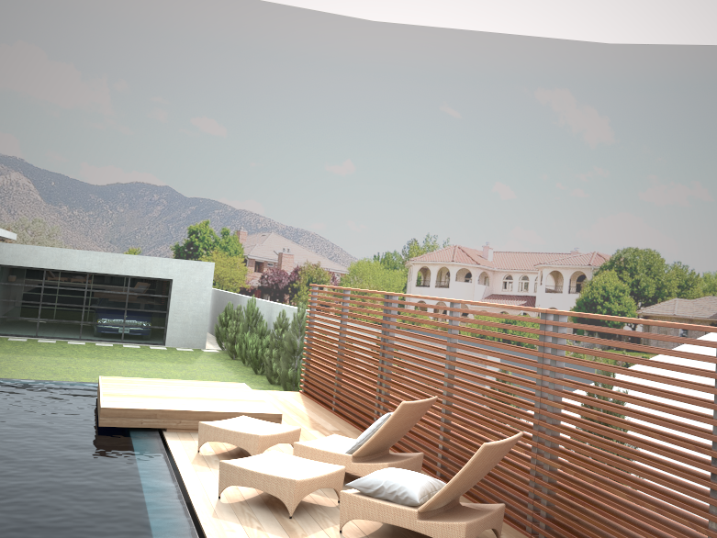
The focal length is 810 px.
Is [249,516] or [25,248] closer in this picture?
[249,516]

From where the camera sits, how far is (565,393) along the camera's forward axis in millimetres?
6063

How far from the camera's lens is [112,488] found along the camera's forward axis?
6720 millimetres

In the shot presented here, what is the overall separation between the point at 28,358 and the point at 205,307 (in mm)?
7339

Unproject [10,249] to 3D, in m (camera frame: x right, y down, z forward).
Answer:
(-10.47, -0.60, 24.59)

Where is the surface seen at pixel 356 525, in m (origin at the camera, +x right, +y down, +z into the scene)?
(-0.01, 1.92, 6.28)

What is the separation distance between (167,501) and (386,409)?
12.1ft

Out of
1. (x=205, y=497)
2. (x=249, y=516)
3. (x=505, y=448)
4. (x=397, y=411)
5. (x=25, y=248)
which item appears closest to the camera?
(x=505, y=448)

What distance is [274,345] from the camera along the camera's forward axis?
1884 cm

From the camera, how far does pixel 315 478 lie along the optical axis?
6.50 metres

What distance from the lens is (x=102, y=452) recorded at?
7953 mm

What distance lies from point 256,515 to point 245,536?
52 cm

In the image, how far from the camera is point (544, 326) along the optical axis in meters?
6.43

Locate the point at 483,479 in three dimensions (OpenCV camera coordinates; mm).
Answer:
(1099, 1845, 7292)

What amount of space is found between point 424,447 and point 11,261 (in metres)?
19.7

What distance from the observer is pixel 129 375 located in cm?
1830

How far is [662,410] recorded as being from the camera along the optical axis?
16.4ft

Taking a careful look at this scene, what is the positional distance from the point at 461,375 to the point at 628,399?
8.20 feet

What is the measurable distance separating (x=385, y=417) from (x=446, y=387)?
3.04 ft

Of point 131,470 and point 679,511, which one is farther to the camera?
point 131,470

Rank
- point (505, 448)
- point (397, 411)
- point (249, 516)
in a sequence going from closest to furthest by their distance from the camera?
point (505, 448)
point (249, 516)
point (397, 411)

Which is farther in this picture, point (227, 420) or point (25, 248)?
point (25, 248)

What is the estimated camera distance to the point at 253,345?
20390 mm
